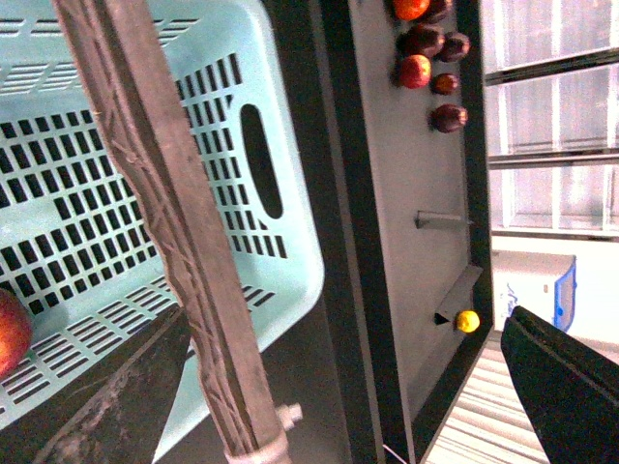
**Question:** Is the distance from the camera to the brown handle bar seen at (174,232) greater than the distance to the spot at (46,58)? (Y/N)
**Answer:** N.

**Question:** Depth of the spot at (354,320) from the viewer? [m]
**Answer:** 0.685

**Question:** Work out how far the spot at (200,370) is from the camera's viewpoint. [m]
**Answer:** 0.164

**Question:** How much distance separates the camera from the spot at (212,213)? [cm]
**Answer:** 14.6

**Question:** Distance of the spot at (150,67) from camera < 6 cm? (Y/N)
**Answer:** N.

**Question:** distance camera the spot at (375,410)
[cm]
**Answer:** 75.7

